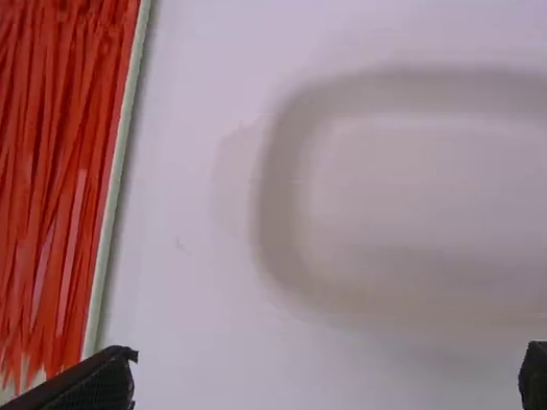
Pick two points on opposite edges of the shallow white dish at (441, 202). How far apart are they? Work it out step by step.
Real span ≈ 15.1 cm
Edges: (435, 319), (444, 69)
Span in pixels = √((444 - 435)² + (319 - 69)²) = 250 px
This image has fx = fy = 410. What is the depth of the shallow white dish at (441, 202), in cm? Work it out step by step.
Depth = focal length · real span / span in pixels = 410 · 15.1 / 250 = 24.8 cm
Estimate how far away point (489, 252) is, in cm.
22.9
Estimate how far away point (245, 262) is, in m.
0.270
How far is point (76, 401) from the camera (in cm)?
7.5
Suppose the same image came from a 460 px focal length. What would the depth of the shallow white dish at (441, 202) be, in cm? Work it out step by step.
Depth = focal length · real span / span in pixels = 460 · 15.1 / 250 = 27.8 cm
